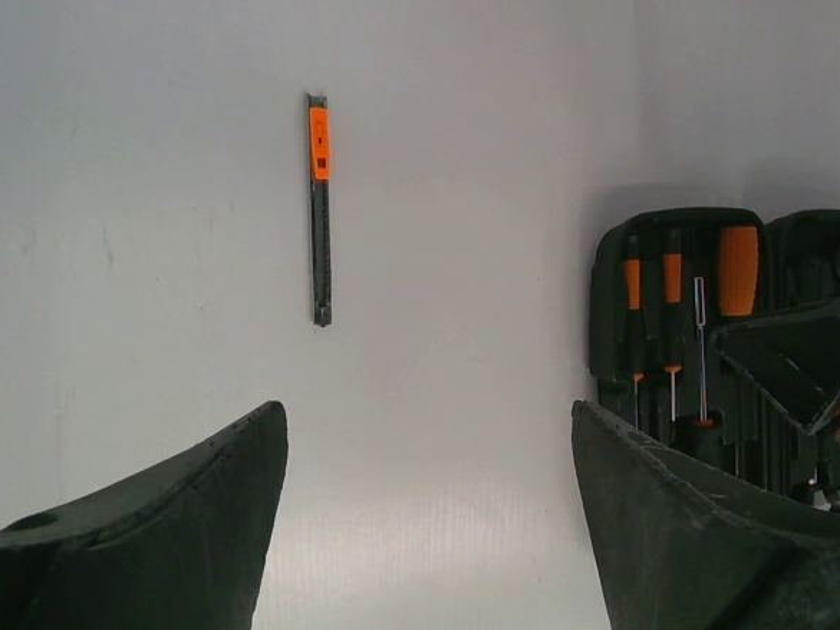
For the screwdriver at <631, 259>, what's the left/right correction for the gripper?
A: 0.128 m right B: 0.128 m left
A: 0.128 m right
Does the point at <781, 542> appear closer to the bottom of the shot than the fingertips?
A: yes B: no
A: yes
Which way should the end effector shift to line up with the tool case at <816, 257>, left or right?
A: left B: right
B: right
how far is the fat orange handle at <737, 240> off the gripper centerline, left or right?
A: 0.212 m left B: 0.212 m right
B: 0.212 m right
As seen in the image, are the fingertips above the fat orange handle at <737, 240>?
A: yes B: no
B: no
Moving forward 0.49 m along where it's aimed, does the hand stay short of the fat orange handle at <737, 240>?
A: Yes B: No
B: No
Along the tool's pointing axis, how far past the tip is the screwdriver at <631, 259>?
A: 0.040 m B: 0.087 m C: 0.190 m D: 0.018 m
C: 0.190 m
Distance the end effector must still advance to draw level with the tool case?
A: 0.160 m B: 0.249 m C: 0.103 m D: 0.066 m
B: 0.249 m
